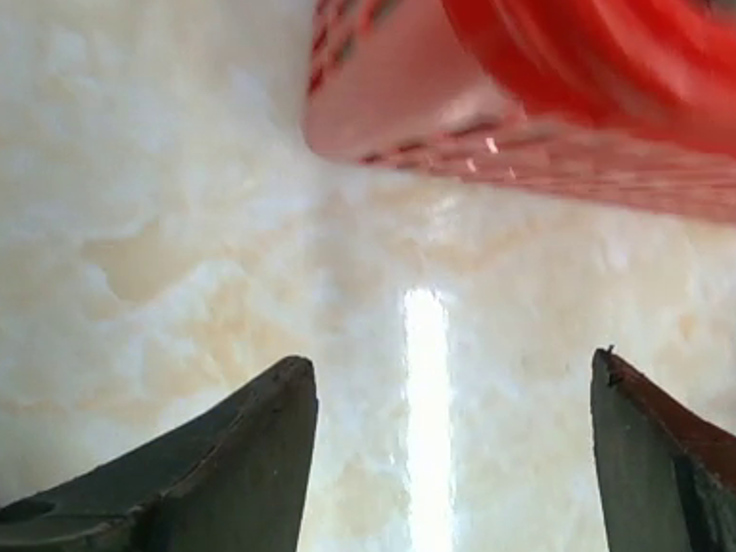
the point at (56, 276) camera depth = 0.280 m
the point at (621, 98) camera depth = 0.076 m
the point at (22, 215) camera depth = 0.276 m
the point at (662, 443) camera depth = 0.093 m
the point at (564, 219) camera depth = 0.346 m
the point at (635, 60) camera depth = 0.071 m
camera range to the point at (639, 418) = 0.105 m
